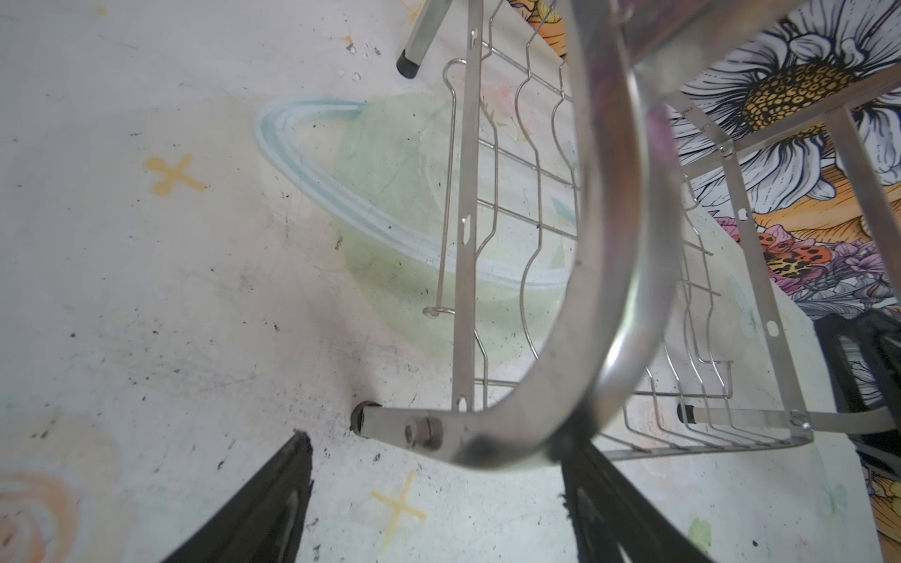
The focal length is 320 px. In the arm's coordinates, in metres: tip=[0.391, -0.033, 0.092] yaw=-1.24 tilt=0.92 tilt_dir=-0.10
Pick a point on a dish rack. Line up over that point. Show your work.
Dish rack: at (630, 380)
Spot straight below the gripper: (372, 434)
Gap right in the picture ≈ 0.004 m
Gap up in the picture ≈ 0.018 m
Picture right, in the arm's axes = (cos(yaw), sin(yaw)) = (cos(-1.24), sin(-1.24)) = (0.325, -0.946)
Picture up, in the arm's axes = (-sin(yaw), cos(yaw)) = (0.946, 0.325)
Move = gap right × picture right + gap up × picture up = 0.004 × (0.325, -0.946) + 0.018 × (0.946, 0.325) = (0.018, 0.002) m
Goal = tip + move = (0.391, -0.033) + (0.018, 0.002) = (0.409, -0.031) m
Length of the move = √(0.018² + 0.002²) = 0.018 m
Lined up to begin with (within 0.02 m)? 0.018 < 0.02, so yes
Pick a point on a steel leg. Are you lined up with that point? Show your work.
Steel leg: at (417, 48)
Spot straight below the gripper: (372, 434)
Gap right in the picture ≈ 0.017 m
Gap up in the picture ≈ 0.230 m
Picture right, in the arm's axes = (cos(yaw), sin(yaw)) = (cos(-1.24), sin(-1.24)) = (0.325, -0.946)
Picture up, in the arm's axes = (-sin(yaw), cos(yaw)) = (0.946, 0.325)
Move = gap right × picture right + gap up × picture up = 0.017 × (0.325, -0.946) + 0.230 × (0.946, 0.325) = (0.223, 0.059) m
Goal = tip + move = (0.391, -0.033) + (0.223, 0.059) = (0.614, 0.026) m
Length of the move = √(0.223² + 0.059²) = 0.231 m
Lined up (within 0.02 m)? 0.231 ≥ 0.02, so no
